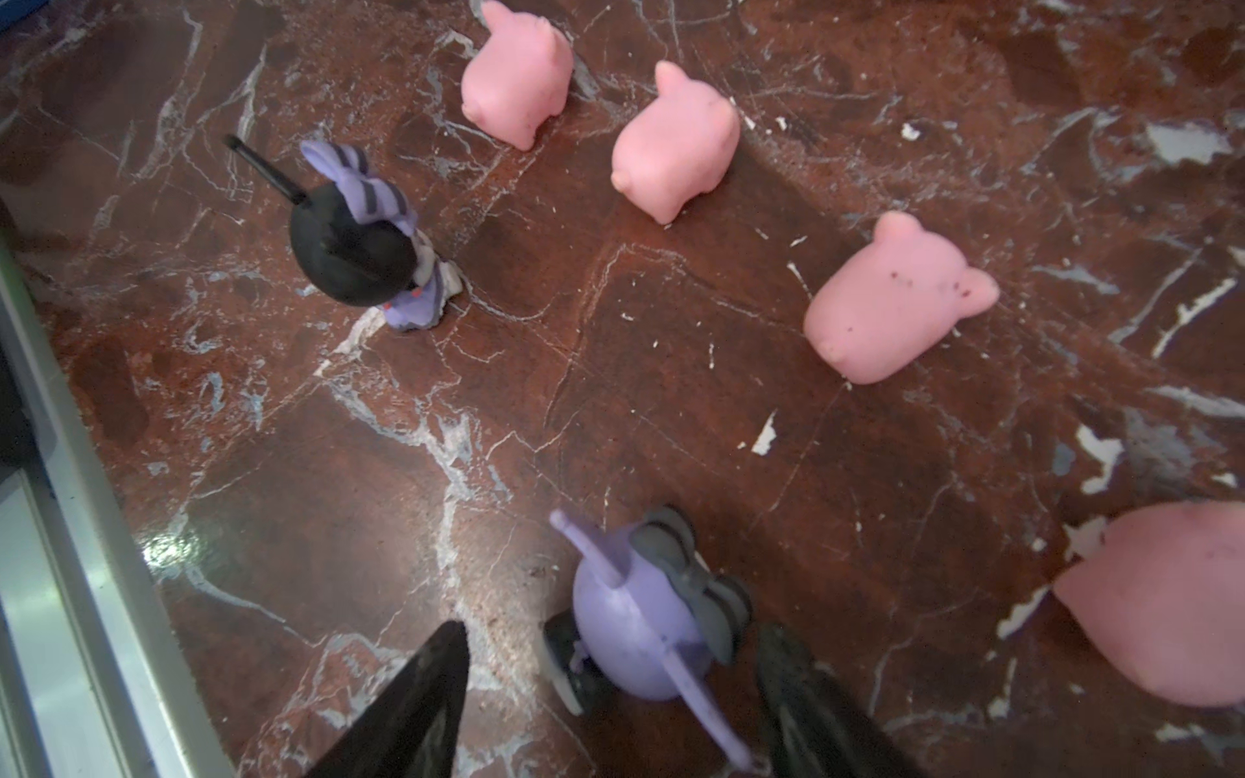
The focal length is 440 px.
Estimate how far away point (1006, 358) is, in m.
0.13
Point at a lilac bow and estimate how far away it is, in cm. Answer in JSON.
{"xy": [373, 198], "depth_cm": 11.4}
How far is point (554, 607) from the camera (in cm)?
12.9
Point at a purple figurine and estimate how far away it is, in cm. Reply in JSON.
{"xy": [659, 617], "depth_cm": 9.0}
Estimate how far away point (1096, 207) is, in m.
0.14
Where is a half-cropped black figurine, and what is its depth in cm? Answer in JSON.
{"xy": [369, 260], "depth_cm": 12.1}
